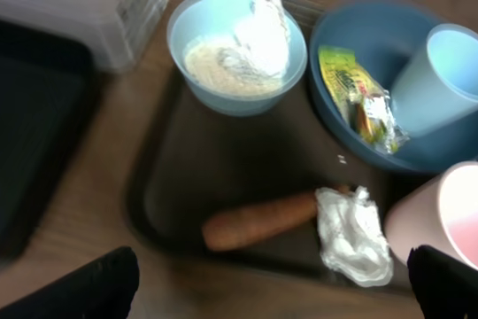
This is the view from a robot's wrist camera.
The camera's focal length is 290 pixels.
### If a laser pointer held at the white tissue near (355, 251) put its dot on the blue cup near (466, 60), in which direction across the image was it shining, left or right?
right

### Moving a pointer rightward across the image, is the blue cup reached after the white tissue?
yes

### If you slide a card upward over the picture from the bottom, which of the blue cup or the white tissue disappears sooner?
the white tissue

